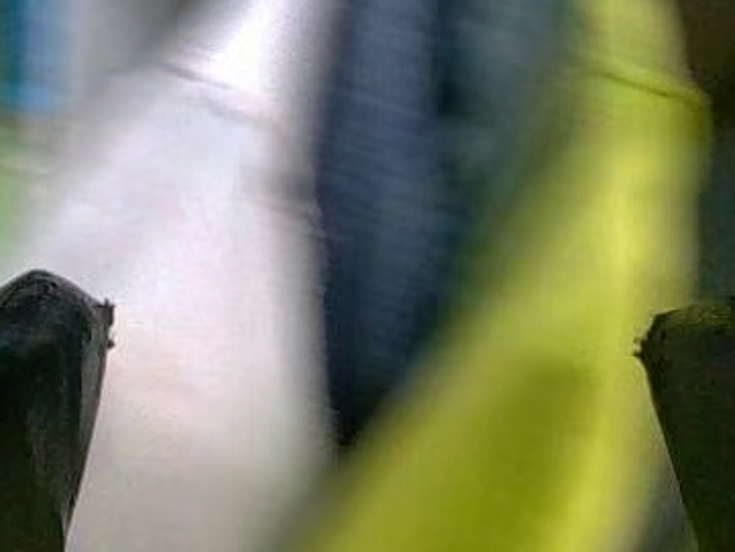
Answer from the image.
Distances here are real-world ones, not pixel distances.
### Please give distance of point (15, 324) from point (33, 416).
0.9 cm

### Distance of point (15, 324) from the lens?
7.9 cm

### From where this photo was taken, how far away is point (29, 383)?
7.4 cm

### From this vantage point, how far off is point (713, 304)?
9.8 cm

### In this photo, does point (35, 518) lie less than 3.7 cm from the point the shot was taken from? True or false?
False

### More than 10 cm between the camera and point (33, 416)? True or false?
False

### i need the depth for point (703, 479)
9.3 cm

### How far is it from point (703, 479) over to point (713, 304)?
2.0 cm

